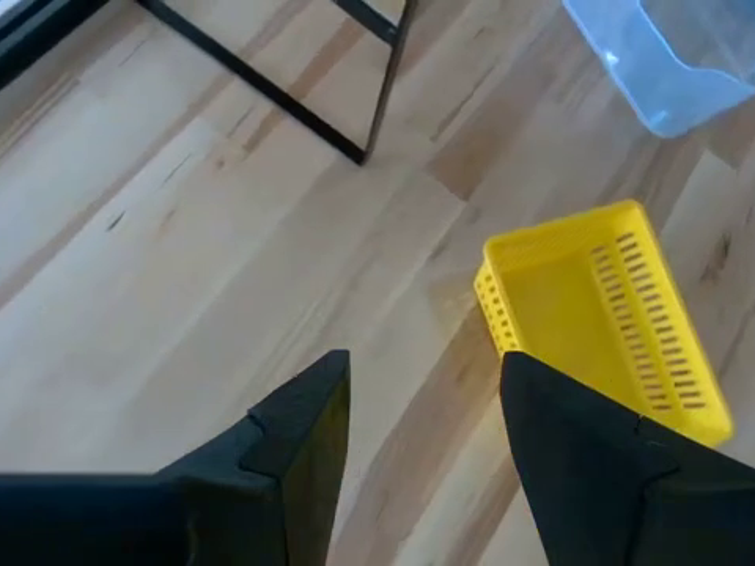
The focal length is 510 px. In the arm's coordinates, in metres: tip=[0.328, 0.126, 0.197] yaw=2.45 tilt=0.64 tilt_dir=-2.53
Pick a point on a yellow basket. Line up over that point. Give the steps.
Yellow basket: pixel (611, 321)
Where the gripper would land: (340, 408)
Error right in the picture ≈ 0.189 m
Error up in the picture ≈ 0.060 m
Picture right, in the arm's axes = (cos(yaw), sin(yaw)) = (cos(2.45), sin(2.45)) = (-0.770, 0.638)
Picture up, in the arm's axes = (-sin(yaw), cos(yaw)) = (-0.638, -0.770)
Move = error right × picture right + error up × picture up = 0.189 × (-0.770, 0.638) + 0.060 × (-0.638, -0.770) = (-0.184, 0.074) m
Goal = tip + move = (0.328, 0.126) + (-0.184, 0.074) = (0.144, 0.200) m
Distance to move = √((-0.184)² + 0.074²) = 0.198 m
Lined up before the move (within 0.02 m)? 0.198 ≥ 0.02, so no
